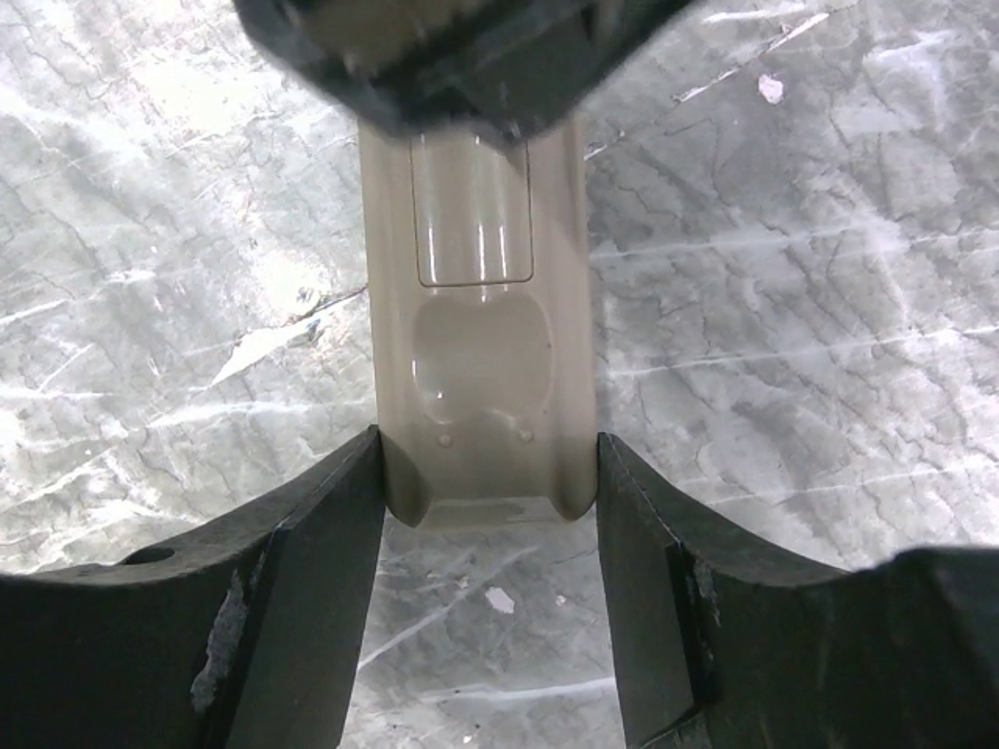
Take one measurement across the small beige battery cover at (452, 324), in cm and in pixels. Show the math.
Actual size ≈ 4.8 cm
Edge pixels: (373, 329), (591, 317)
Apparent size = √((591 - 373)² + (329 - 317)²) = 218 px
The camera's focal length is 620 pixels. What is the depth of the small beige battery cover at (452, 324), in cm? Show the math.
Distance = focal length · actual size / apparent size = 620 · 4.8 / 218 = 13.7 cm
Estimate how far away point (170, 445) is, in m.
0.153
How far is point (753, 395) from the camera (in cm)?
15.3
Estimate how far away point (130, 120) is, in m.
0.148
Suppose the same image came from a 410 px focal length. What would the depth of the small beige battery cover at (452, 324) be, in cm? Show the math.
Distance = focal length · actual size / apparent size = 410 · 4.8 / 218 = 9.0 cm
